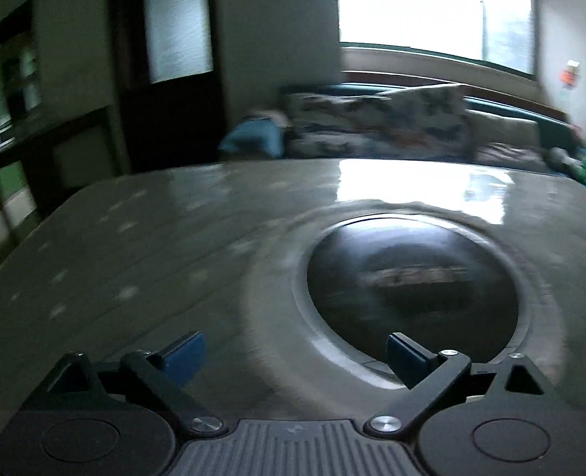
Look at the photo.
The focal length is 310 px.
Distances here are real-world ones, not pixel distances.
How far is the spot at pixel (x=467, y=37) away from the spot at pixel (x=234, y=78)?
Roughly 2.07 m in a straight line.
Compute the depth of the spot at pixel (x=467, y=37) in camera coordinates.
The camera is 2.01 m from the spot at pixel (x=467, y=37).
Checking: how far is the spot at pixel (x=327, y=46) from my camera right now?
It's roughly 1.68 m from the lens.
